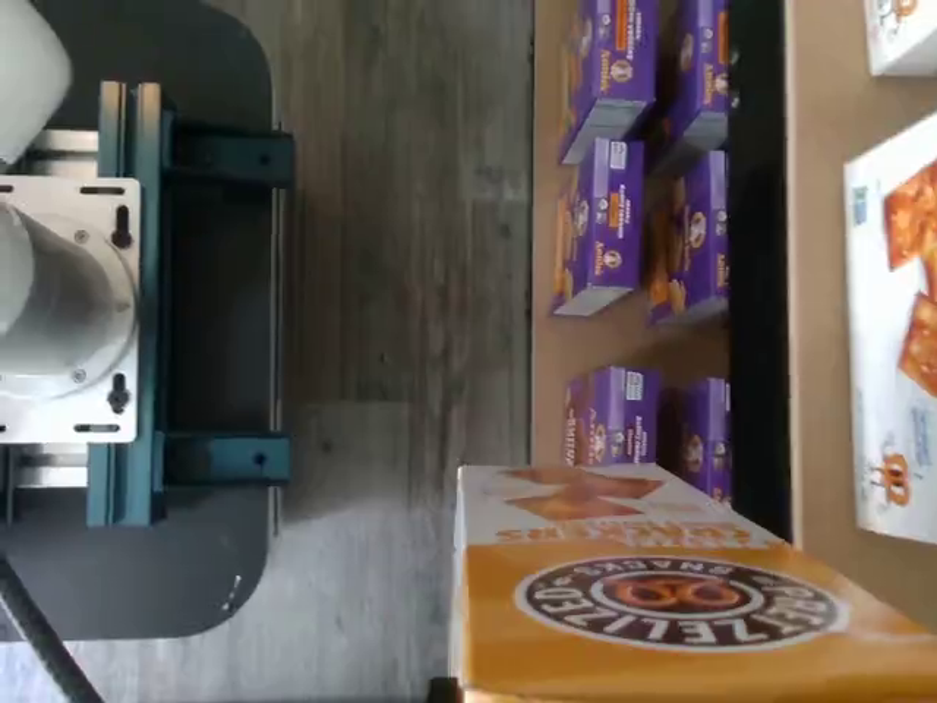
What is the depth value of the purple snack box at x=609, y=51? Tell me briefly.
Approximately 32.0 inches.
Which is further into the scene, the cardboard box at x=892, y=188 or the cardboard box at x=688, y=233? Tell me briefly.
The cardboard box at x=688, y=233 is more distant.
